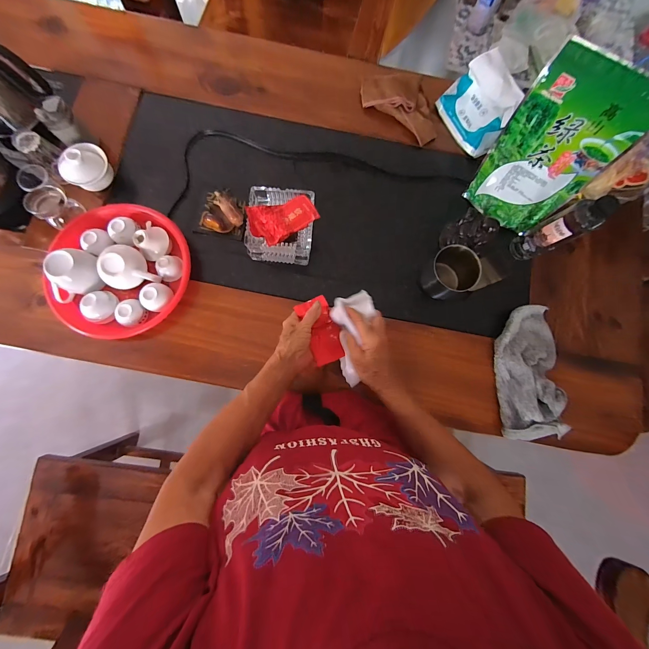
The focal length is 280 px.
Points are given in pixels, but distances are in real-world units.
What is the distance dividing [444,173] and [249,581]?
0.76 m

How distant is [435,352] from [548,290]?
0.869 feet

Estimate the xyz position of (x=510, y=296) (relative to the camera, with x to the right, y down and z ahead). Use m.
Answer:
(0.382, -0.057, 0.567)

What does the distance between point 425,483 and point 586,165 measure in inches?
22.37

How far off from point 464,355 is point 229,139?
65.0 centimetres

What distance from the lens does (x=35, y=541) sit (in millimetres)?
759

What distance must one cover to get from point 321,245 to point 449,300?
0.29 m

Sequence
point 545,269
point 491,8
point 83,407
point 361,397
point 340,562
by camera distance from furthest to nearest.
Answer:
1. point 83,407
2. point 491,8
3. point 545,269
4. point 361,397
5. point 340,562

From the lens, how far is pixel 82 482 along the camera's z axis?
846 millimetres

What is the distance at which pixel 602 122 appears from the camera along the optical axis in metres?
0.42

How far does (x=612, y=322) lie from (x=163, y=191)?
962 mm

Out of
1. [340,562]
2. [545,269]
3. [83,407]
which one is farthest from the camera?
[83,407]

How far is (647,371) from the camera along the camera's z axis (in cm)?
94.5

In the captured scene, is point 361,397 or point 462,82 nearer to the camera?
point 361,397

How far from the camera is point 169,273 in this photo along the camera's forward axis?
20.71 inches

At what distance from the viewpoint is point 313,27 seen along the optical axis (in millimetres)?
1096

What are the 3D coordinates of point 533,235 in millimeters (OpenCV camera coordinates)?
(396, -169, 523)

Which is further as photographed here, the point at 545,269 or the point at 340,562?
the point at 545,269

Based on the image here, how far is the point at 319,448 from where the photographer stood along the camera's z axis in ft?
1.05

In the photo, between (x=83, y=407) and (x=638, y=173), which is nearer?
(x=638, y=173)

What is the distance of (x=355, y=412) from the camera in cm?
43.8

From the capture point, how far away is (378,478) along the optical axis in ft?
0.88

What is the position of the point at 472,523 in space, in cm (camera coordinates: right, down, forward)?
(12.6, 16.9, 23.4)
